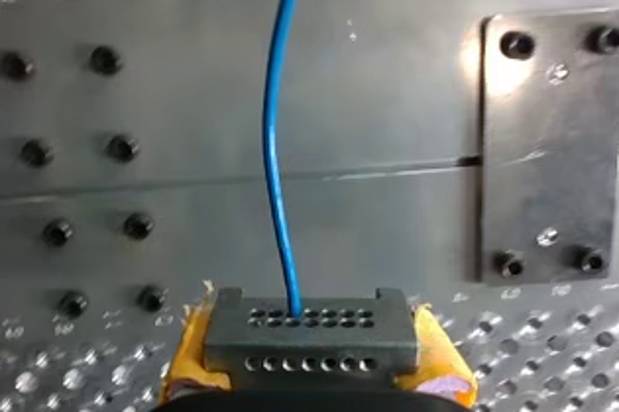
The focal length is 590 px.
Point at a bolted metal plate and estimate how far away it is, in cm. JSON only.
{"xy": [549, 144], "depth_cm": 21.5}
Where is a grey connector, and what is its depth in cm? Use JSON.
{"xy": [311, 324], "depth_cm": 12.1}
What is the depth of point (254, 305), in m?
0.127
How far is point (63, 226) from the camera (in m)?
0.223
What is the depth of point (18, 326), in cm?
23.8
